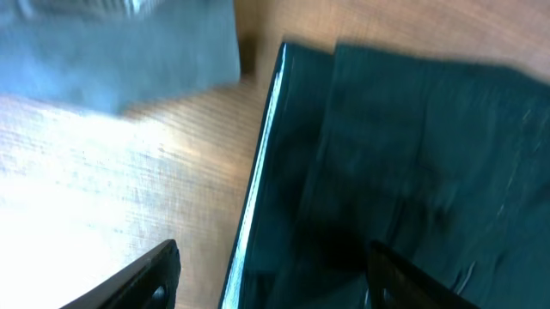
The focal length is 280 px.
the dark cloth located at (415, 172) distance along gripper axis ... 6.2 cm.
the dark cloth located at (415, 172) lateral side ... Right.
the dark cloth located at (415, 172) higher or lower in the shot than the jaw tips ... Higher.
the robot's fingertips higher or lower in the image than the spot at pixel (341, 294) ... Higher.
